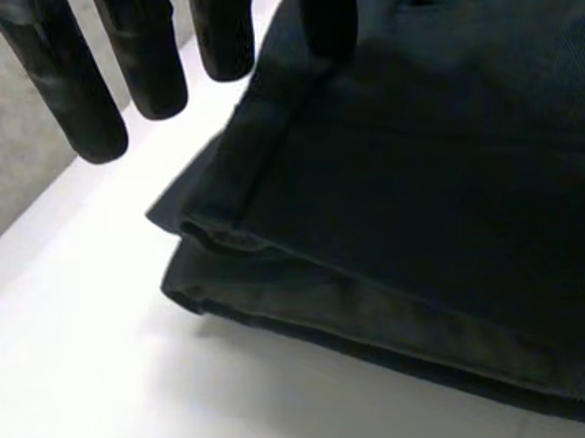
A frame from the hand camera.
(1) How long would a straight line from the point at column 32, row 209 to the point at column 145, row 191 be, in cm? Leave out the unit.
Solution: 23.6
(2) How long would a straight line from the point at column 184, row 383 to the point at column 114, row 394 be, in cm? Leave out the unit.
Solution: 3.5
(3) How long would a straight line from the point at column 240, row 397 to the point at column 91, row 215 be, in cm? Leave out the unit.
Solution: 26.4
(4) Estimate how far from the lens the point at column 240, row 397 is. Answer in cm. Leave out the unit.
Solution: 18.2
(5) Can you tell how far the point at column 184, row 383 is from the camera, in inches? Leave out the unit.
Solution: 7.8
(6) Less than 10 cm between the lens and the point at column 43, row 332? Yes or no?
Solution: No.
